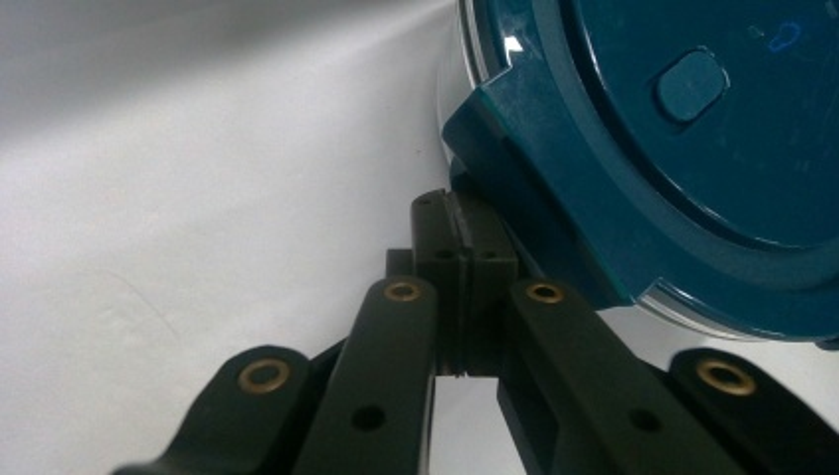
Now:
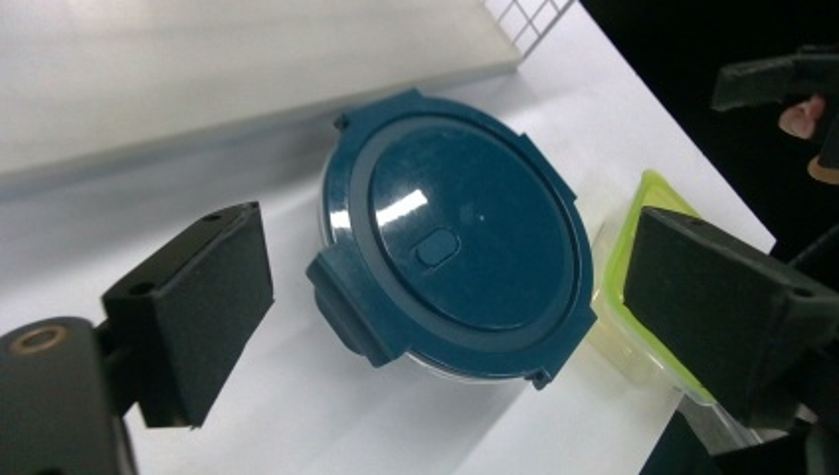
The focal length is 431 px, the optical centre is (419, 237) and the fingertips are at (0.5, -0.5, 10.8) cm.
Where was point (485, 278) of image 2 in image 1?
[770, 150]
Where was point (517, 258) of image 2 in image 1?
[818, 115]
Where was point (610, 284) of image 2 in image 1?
out of view
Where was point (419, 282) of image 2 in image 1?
[663, 154]
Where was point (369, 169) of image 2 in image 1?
out of view
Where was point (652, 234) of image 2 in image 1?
out of view
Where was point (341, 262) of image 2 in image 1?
[522, 106]
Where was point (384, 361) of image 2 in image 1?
[612, 302]
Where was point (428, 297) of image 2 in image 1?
[680, 185]
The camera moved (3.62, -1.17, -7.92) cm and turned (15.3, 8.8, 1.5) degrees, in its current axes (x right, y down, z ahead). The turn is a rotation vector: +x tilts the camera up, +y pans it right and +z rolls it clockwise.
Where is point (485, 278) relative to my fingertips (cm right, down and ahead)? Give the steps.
Match in image 1: (770, 150)
Lens distortion: small
Without the rotation = (770, 150) rotated by (-15.3, -8.8, -1.5) degrees = (666, 262)
Disparity in x = 666 - 485 = 181 px
Pixels from centre = 666 - 419 = 247 px
Depth = (focal length * move right - pixels from centre * move ahead) / disparity = (431 * 3.62 - 247 * (-7.92)) / 181 = (1560.22 - (-1956.24)) / 181 = 3516.46 / 181 = 19.4 cm
Right of the camera = (x - centre x) * depth / focal length = (485 - 419) * 19.4 / 431 = 3.0 cm
Down from the camera = (y - centre y) * depth / focal length = (278 - 237) * 19.4 / 431 = 1.8 cm
Offset = (right, down, depth) - fingertips = (3.0, 1.8, 19.4) - (0.5, -0.5, 10.8) = (2.5, 2.3, 8.6) cm
Is that point where the fingertips would close? no
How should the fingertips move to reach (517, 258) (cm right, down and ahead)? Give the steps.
Match in image 1: (818, 115)
Lens distortion: small
Without the rotation = (818, 115) rotated by (-15.3, -8.8, -1.5) degrees = (697, 232)
Disparity in x = 697 - 517 = 180 px
Pixels from centre = 697 - 419 = 278 px
Depth = (focal length * move right - pixels from centre * move ahead) / disparity = (431 * 3.62 - 278 * (-7.92)) / 180 = (1560.22 - (-2201.76)) / 180 = 3761.98 / 180 = 20.9 cm
Right of the camera = (x - centre x) * depth / focal length = (517 - 419) * 20.9 / 431 = 4.8 cm
Down from the camera = (y - centre y) * depth / focal length = (258 - 237) * 20.9 / 431 = 1.0 cm
Offset = (right, down, depth) - fingertips = (4.8, 1.0, 20.9) - (0.5, -0.5, 10.8) = (4.3, 1.5, 10.1) cm
Is that point where the fingertips would close? no
